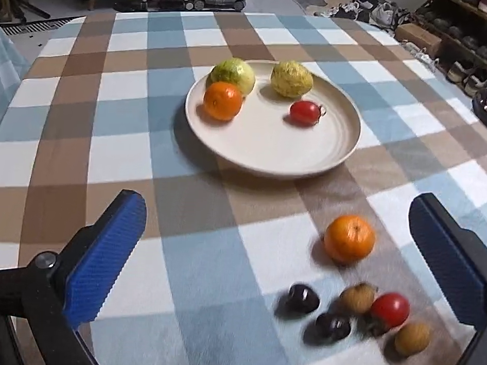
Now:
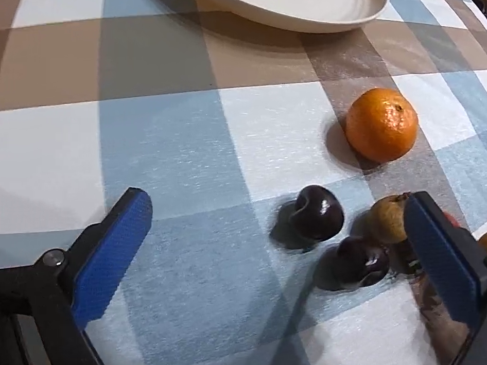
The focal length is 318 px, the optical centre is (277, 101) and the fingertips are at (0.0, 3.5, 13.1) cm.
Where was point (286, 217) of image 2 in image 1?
[283, 302]
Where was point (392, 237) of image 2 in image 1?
[357, 310]
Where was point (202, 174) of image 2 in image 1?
[230, 280]
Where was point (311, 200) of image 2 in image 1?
[295, 292]
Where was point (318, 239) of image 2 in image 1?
[303, 314]
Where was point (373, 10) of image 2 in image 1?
[350, 147]
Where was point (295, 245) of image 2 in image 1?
[289, 318]
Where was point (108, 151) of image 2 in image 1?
[171, 269]
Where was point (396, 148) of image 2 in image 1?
[355, 254]
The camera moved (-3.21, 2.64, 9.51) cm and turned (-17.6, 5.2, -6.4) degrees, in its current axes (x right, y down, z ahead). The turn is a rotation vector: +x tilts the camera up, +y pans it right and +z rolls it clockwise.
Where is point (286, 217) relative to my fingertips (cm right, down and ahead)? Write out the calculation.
Same point in image 1: (283, 302)
Lens distortion: significant, but it mostly cancels in the depth
With the camera's turn undone = (283, 302) rotated by (17.6, -5.2, 6.4) degrees = (240, 183)
Parallax in x = 240 − 286 = -46 px
Pixels from centre = 240 − 277 = -37 px
Depth = (focal length × move right − pixels from centre × move ahead) ÷ parallax = (318 × (-3.21) − (-37) × 9.51) ÷ (-46) = (-1020.78 − (-351.87)) ÷ (-46) = -668.91 ÷ (-46) = 14.5 cm
Right of the camera ≈ 0.4 cm
Down from the camera ≈ 5.6 cm
Offset = (right, down, depth) − fingertips = (0.4, 5.6, 14.5) − (0.0, 3.5, 13.1) = (0.4, 2.1, 1.4) cm
If I closed now, would that point be between the fingertips? no
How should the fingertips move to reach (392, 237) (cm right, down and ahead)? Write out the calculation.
Same point in image 1: (357, 310)
Lens distortion: significant, but it mostly cancels in the depth
With the camera's turn undone = (357, 310) rotated by (17.6, -5.2, 6.4) degrees = (303, 193)
Parallax in x = 303 − 392 = -89 px
Pixels from centre = 303 − 277 = 26 px
Depth = (focal length × move right − pixels from centre × move ahead) ÷ parallax = (318 × (-3.21) − 26 × 9.51) ÷ (-89) = (-1020.78 − 247.26) ÷ (-89) = -1268.04 ÷ (-89) = 14.2 cm
Right of the camera ≈ 5.8 cm
Down from the camera ≈ 6.9 cm
Offset = (right, down, depth) − fingertips = (5.8, 6.9, 14.2) − (0.0, 3.5, 13.1) = (5.8, 3.4, 1.1) cm
If I closed now, would that point be between the fingertips? no
